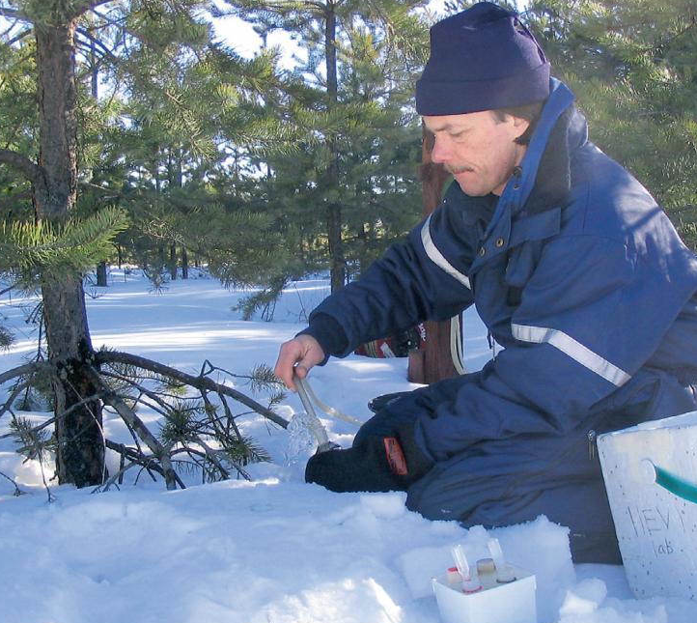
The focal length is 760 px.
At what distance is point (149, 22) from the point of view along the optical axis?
9.31 feet

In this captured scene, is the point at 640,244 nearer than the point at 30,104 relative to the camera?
Yes

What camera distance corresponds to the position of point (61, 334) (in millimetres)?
2775

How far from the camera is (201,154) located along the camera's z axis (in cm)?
281

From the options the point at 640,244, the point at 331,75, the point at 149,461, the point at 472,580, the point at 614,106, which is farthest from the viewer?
the point at 331,75

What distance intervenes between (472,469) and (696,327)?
72 centimetres

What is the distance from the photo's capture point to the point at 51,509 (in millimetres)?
1769

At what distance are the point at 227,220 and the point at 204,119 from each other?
0.43 metres

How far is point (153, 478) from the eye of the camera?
2.94 m

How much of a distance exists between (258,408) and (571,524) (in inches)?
56.4

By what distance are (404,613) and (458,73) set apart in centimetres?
141

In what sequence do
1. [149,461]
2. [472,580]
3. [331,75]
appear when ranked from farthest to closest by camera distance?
[331,75]
[149,461]
[472,580]

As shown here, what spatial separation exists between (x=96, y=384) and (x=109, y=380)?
20 centimetres

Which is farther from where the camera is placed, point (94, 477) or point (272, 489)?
point (94, 477)

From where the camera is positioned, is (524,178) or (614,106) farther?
(614,106)

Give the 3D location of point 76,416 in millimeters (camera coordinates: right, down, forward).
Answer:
(-1020, 395, 2861)

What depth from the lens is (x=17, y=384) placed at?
105 inches

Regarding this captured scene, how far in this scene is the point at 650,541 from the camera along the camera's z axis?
1827 mm

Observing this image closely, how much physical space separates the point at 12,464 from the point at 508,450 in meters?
1.94

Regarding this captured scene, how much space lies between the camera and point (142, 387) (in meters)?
2.85

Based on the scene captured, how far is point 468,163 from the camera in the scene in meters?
2.23

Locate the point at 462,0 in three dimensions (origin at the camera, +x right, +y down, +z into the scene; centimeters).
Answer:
(70, -189, 460)

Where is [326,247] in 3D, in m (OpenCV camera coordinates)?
(-0.32, -0.94, 11.14)
